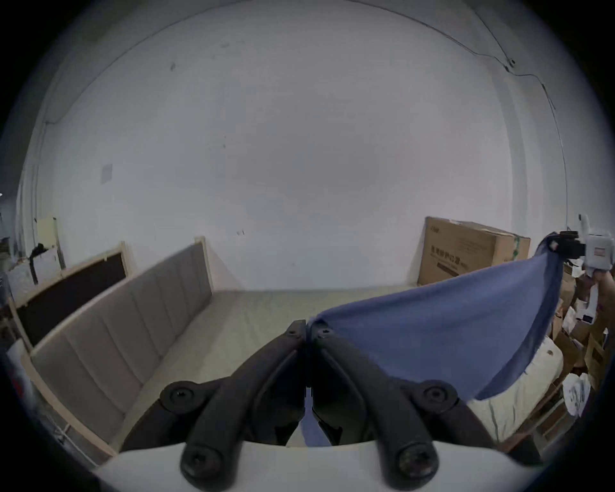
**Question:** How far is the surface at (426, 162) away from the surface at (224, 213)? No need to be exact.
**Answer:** 55 inches

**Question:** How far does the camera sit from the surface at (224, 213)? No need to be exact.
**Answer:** 41 inches

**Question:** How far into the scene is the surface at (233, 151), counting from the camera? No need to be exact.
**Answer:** 37 inches

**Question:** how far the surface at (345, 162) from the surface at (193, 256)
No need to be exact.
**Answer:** 41 inches

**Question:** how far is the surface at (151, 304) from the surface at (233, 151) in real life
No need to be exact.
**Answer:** 36 inches

